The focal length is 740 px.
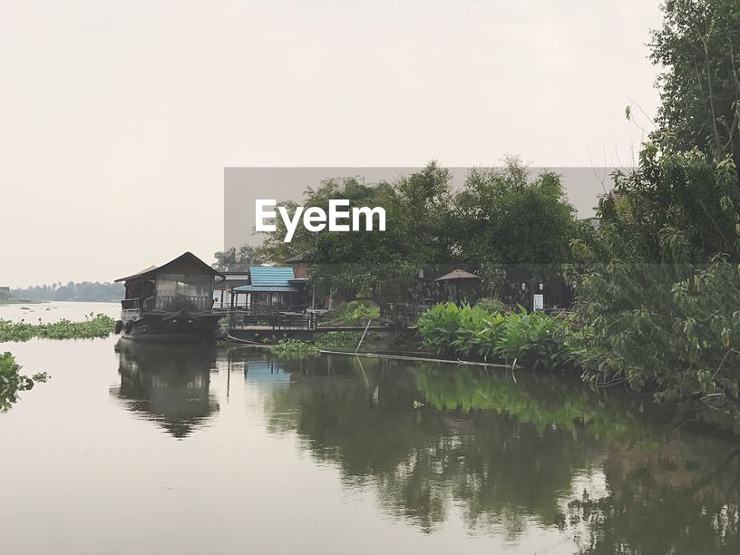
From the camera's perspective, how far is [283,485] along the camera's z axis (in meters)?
11.3

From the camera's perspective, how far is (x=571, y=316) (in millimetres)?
23663

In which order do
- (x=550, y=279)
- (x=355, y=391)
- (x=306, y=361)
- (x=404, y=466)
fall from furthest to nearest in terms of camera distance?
(x=550, y=279)
(x=306, y=361)
(x=355, y=391)
(x=404, y=466)

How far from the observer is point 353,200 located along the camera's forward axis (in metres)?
58.0

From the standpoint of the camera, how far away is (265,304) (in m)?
54.2

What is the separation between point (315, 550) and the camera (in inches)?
334

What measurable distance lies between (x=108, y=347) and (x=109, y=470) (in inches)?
1109

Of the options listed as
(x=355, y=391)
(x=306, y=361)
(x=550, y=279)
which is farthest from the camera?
(x=550, y=279)

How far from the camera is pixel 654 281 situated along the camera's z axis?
14156 millimetres

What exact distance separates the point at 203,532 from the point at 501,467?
530 cm

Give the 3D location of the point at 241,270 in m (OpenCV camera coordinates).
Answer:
(-12.77, -0.77, 75.12)

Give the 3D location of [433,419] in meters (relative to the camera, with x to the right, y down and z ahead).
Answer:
(1.43, 3.18, 17.08)

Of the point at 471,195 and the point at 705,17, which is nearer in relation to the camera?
the point at 705,17

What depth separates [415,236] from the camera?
43.2 m

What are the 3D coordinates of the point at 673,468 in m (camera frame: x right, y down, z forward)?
(4.97, 3.11, 12.31)

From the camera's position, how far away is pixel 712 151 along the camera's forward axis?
1598 cm

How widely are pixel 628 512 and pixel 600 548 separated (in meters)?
1.51

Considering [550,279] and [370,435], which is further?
[550,279]

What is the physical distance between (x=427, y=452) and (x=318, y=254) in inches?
1168

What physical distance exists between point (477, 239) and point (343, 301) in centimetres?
1396

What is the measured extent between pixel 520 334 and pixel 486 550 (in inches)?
719

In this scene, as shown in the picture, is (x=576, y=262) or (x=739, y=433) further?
(x=576, y=262)

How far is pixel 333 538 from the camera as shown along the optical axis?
29.2 ft
